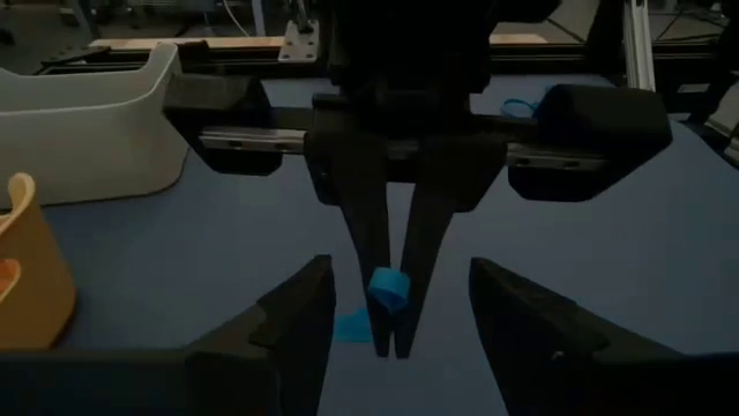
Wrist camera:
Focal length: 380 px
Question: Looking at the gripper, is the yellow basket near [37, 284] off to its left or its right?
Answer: Left

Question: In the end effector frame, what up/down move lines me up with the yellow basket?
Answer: Down 4.0cm

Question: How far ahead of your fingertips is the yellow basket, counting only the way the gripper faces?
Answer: 6.1cm

